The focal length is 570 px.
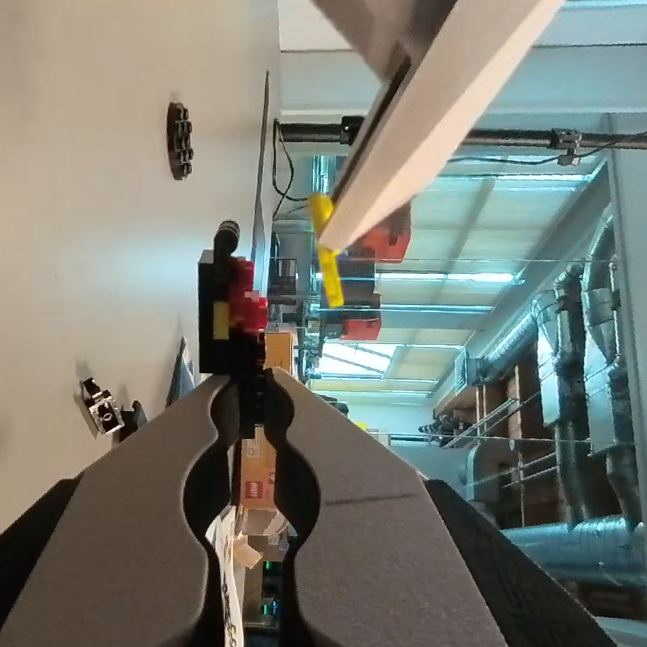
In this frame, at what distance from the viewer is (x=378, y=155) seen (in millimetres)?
119

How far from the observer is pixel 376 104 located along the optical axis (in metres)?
0.153

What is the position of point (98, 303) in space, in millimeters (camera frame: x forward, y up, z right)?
(175, 5, -72)

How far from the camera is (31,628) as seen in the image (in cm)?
6.1

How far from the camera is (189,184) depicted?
0.304 meters

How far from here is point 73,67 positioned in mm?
161

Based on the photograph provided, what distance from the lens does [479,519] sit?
0.087m

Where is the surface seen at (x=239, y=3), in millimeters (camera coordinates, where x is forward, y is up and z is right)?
(458, 223, -68)

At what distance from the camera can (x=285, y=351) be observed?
52.6 centimetres

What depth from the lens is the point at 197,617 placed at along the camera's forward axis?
65 mm

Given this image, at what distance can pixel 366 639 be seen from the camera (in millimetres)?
65
